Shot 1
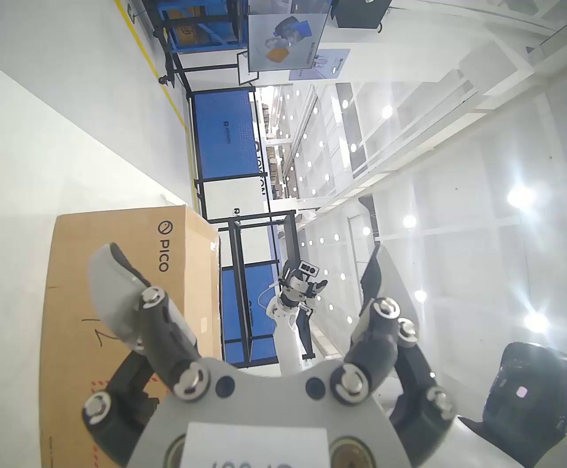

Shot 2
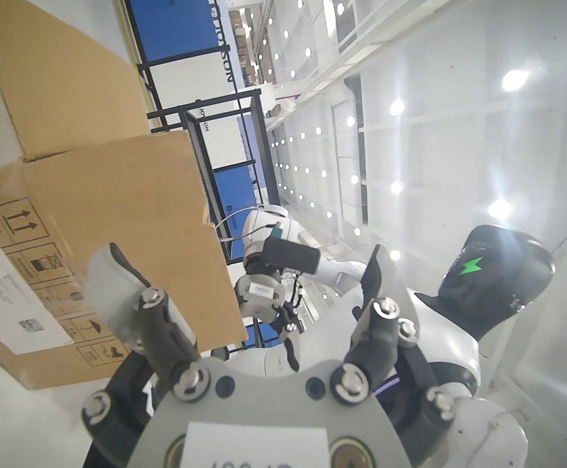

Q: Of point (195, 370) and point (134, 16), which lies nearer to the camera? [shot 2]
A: That's point (195, 370).
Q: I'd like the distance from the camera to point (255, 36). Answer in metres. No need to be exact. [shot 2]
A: I'd estimate 6.4 m.
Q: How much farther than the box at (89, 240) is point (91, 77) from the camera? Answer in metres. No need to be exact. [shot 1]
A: My estimate is 1.0 m.
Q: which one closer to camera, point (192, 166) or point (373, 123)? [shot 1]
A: Point (192, 166) is in front.
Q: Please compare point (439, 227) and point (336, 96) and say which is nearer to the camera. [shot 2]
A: Going with point (439, 227).
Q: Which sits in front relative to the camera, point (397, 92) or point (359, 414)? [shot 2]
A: Point (359, 414), it seems.
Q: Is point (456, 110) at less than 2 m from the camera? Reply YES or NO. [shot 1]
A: NO
